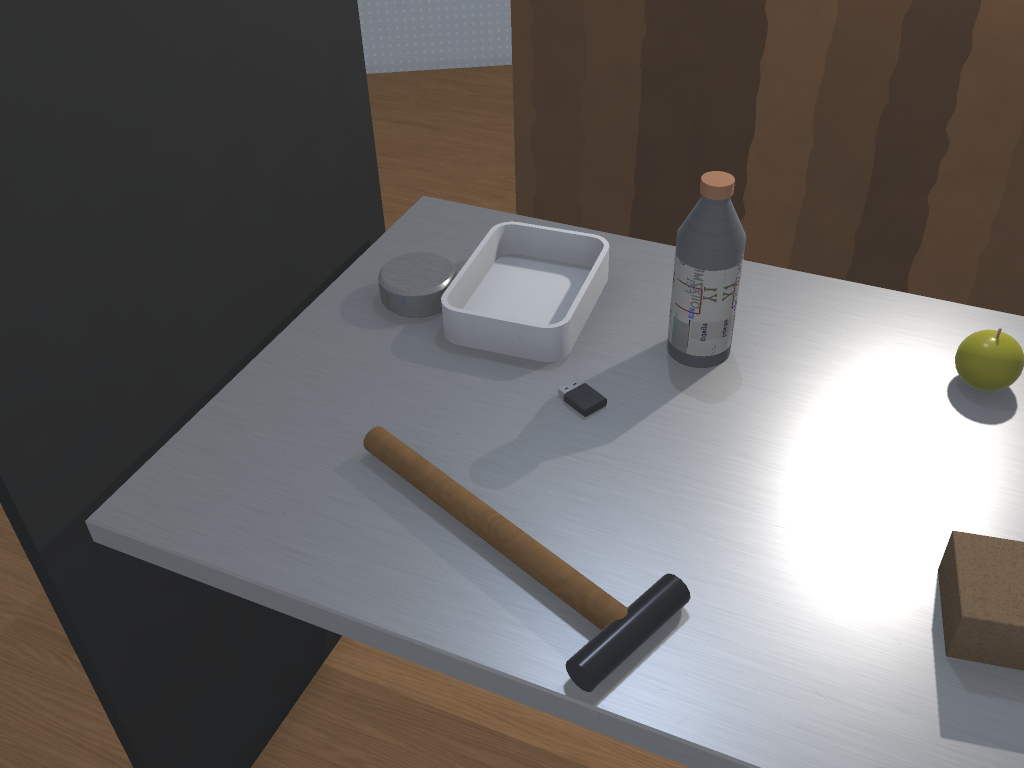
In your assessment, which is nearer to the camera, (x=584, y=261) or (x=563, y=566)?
(x=563, y=566)

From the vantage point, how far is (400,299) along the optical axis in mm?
1057

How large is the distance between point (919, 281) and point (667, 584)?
2.798ft

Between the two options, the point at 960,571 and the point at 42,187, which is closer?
the point at 960,571

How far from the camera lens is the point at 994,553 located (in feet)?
2.42

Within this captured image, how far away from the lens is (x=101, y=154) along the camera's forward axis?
866 mm

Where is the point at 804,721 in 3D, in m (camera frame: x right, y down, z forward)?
(0.202, 0.233, 0.688)

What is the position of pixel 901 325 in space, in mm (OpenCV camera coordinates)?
(406, -61, 1040)

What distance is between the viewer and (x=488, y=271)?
1135 mm

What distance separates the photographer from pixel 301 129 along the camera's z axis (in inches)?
44.37

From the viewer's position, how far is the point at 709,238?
90.7 centimetres

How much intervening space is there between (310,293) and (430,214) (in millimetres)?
178

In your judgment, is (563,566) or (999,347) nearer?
(563,566)

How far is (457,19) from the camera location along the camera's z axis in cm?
320.3

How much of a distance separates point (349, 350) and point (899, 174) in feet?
2.58

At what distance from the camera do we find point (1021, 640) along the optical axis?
27.39 inches

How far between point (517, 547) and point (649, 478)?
0.15 metres
